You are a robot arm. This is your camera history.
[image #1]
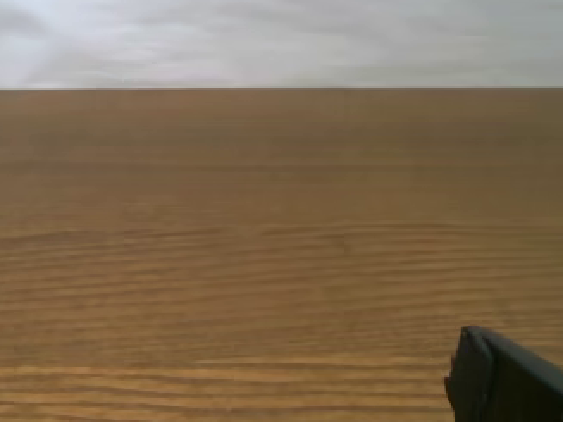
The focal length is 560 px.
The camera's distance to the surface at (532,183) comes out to 52.8 cm.
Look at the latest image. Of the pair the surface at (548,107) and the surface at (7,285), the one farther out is the surface at (548,107).
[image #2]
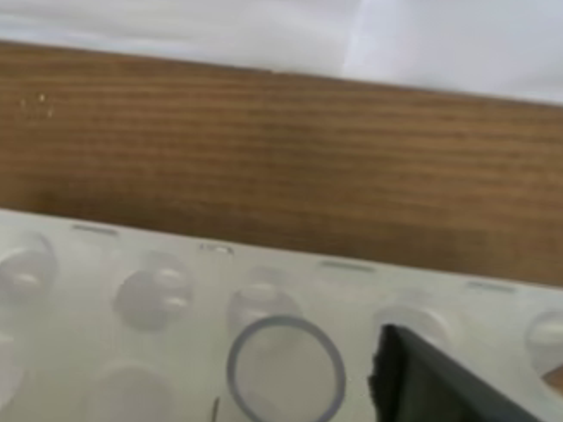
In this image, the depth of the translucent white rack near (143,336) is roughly 12.5 cm.
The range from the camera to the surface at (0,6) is 26.6 cm.
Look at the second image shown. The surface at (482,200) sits 25.5 cm from the camera.
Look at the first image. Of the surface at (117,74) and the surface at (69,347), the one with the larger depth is the surface at (117,74).
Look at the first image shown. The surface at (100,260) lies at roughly 37.0 cm from the camera.
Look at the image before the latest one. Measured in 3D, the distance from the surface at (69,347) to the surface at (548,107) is 58.2 cm.
